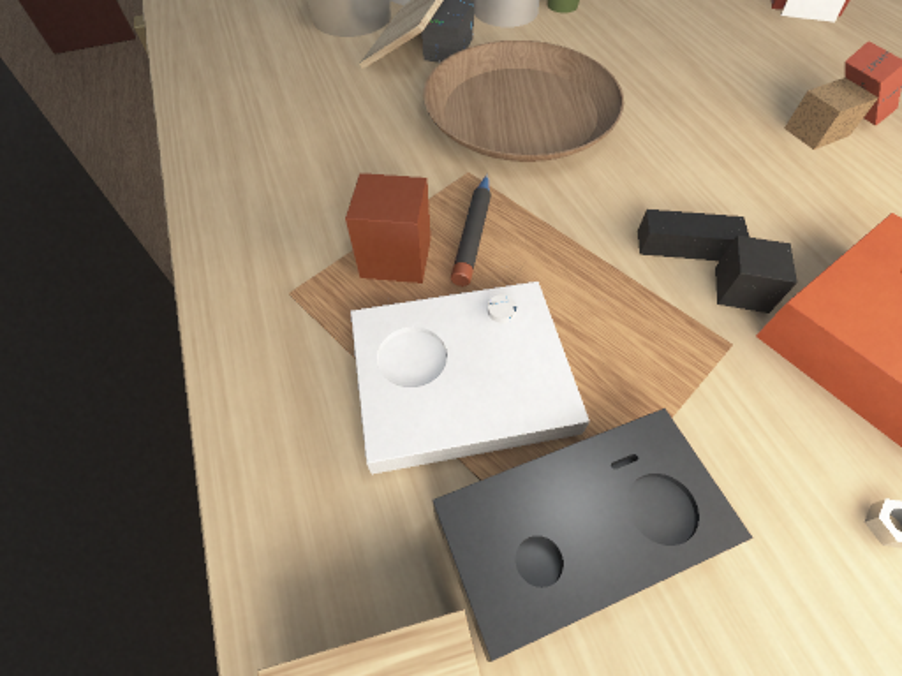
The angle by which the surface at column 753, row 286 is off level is 90 deg.
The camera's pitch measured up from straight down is 33 deg.
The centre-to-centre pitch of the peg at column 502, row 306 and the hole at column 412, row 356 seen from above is 0.078 metres.
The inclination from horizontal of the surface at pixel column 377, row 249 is 90 deg.
